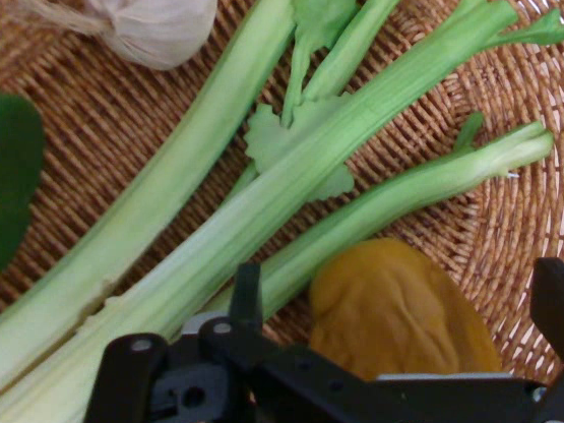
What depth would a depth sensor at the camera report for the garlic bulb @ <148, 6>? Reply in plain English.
The z-distance from the camera to the garlic bulb @ <148, 6> is 0.194 metres.
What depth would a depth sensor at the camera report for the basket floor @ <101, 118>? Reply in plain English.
The z-distance from the camera to the basket floor @ <101, 118> is 0.224 metres.
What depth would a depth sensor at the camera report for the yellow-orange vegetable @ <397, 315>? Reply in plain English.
The z-distance from the camera to the yellow-orange vegetable @ <397, 315> is 0.182 metres.
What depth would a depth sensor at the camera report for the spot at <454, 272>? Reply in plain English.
The z-distance from the camera to the spot at <454, 272> is 0.247 metres.
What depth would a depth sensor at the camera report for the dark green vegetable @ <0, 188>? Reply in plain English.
The z-distance from the camera to the dark green vegetable @ <0, 188> is 0.181 metres.
